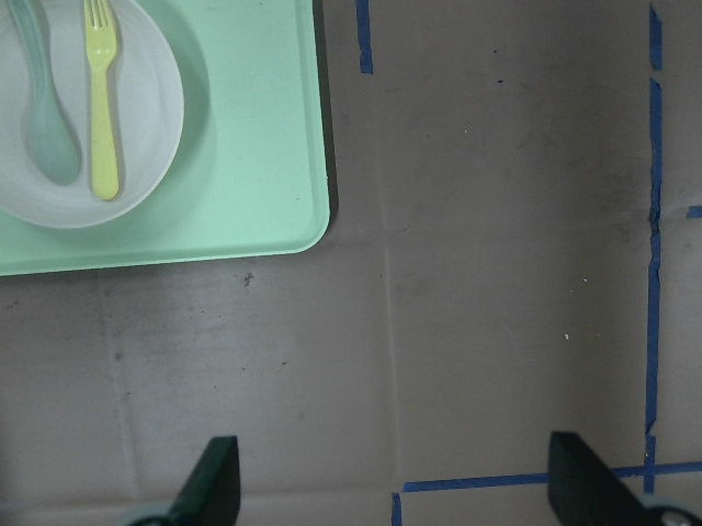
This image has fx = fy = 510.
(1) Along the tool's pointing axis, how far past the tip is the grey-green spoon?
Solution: 27.2 cm
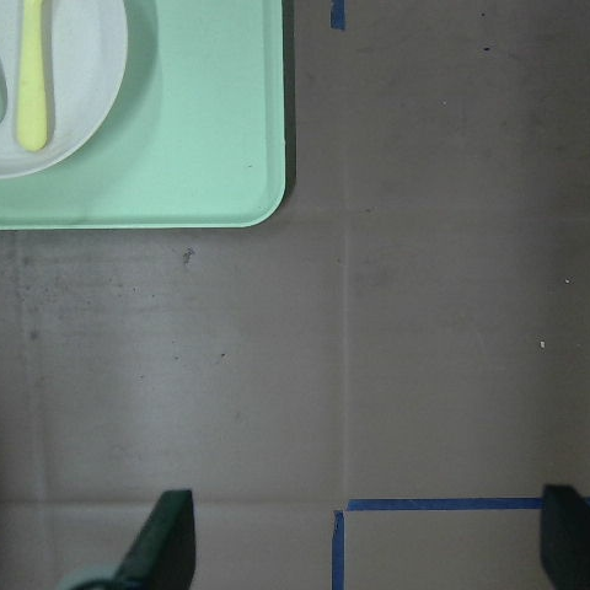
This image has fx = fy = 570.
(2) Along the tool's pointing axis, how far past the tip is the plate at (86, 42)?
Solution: 27.0 cm
